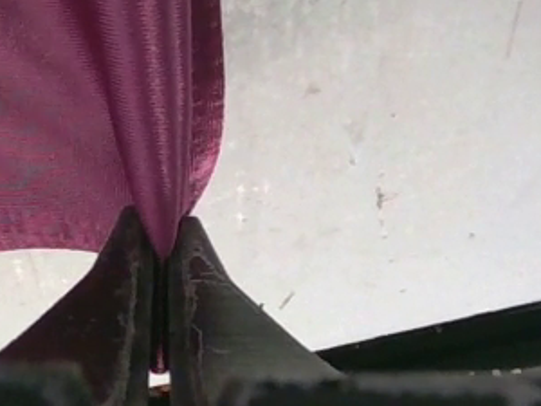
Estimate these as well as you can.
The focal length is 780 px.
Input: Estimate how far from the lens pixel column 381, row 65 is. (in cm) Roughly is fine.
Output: 18
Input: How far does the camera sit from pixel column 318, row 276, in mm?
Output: 218
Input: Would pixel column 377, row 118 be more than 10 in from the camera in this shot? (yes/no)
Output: No
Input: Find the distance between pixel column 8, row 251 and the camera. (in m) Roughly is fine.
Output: 0.18
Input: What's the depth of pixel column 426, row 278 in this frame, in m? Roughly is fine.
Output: 0.23
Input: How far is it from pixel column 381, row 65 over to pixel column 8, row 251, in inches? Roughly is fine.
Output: 4
